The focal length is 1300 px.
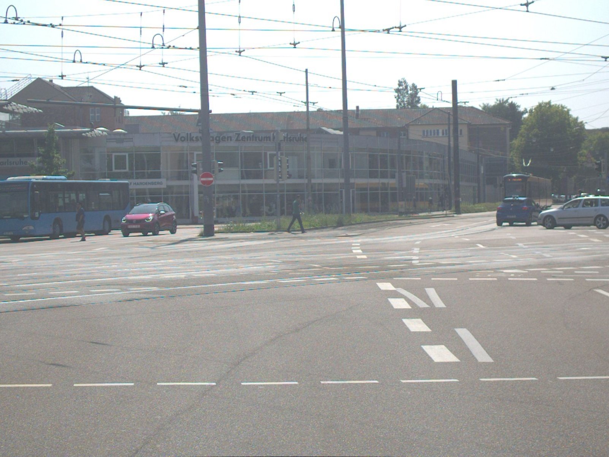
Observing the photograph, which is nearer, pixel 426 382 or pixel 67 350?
pixel 426 382

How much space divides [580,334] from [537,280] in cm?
830

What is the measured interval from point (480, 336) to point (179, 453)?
25.0 ft

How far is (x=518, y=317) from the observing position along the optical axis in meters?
17.4

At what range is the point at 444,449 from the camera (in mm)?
8294

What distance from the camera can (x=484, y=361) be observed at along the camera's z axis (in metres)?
12.9

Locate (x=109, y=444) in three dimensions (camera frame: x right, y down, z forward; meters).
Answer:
(-1.24, 1.36, 8.28)

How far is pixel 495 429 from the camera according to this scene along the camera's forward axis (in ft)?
29.4

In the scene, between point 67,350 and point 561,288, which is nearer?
point 67,350

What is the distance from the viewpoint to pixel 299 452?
8101 millimetres

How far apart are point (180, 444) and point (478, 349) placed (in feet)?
20.1

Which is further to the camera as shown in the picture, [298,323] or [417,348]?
[298,323]

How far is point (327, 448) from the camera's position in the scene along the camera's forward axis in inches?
323

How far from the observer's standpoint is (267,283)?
23.1 metres

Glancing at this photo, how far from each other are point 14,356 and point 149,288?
927 centimetres

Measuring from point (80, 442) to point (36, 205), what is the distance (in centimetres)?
5604

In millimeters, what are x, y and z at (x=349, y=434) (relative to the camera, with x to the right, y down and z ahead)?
(310, 1389, 8857)

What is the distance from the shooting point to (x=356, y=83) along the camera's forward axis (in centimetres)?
7703

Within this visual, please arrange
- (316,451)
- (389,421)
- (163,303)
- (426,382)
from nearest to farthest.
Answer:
(316,451)
(389,421)
(426,382)
(163,303)

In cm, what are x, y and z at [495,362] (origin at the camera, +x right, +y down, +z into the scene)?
(187, 130, 1282)

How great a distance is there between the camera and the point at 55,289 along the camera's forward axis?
22972 mm

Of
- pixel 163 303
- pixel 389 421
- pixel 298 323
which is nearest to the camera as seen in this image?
pixel 389 421

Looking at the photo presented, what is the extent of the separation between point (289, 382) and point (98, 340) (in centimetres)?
376
